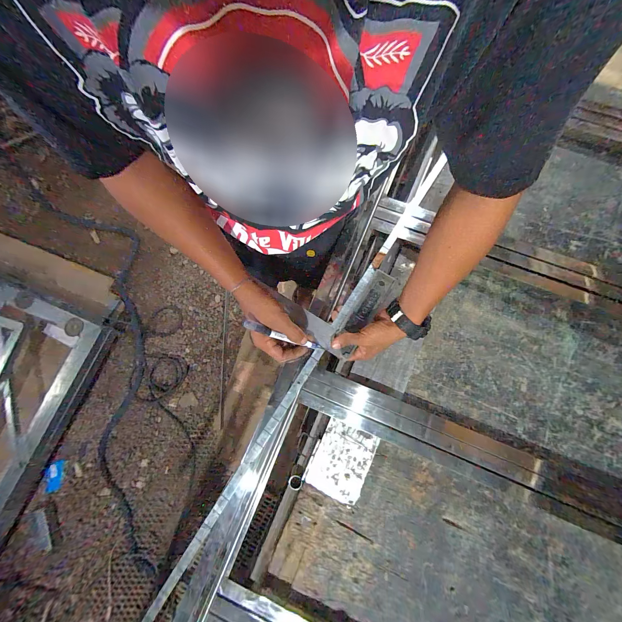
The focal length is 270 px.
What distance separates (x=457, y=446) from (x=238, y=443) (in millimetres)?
1031

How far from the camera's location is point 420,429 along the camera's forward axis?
0.49m

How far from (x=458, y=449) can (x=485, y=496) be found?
99 millimetres

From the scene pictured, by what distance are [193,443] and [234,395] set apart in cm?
29.4

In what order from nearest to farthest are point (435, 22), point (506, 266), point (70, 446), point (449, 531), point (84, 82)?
point (435, 22) → point (84, 82) → point (449, 531) → point (506, 266) → point (70, 446)

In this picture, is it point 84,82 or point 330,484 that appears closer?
point 84,82

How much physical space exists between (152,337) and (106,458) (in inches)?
23.00

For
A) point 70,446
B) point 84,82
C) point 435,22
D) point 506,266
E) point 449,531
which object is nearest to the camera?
point 435,22

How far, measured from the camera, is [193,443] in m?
1.27

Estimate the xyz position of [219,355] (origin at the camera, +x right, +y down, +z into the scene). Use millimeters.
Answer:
(-456, 219, 1327)

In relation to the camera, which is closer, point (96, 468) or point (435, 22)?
point (435, 22)

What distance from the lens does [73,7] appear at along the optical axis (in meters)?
0.17

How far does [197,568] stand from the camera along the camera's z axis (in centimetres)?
44.1

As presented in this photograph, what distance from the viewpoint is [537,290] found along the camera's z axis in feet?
1.82

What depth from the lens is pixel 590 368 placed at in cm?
52.9

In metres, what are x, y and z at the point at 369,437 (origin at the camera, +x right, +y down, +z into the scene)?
(0.111, 0.242, 0.512)

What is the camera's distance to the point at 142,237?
1470mm

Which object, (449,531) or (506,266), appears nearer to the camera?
(449,531)

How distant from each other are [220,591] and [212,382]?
0.93 m

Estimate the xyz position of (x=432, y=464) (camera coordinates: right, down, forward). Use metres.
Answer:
(0.226, 0.287, 0.500)

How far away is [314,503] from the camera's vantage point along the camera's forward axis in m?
0.50

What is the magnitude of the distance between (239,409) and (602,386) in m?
1.23

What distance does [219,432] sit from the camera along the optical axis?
4.093ft
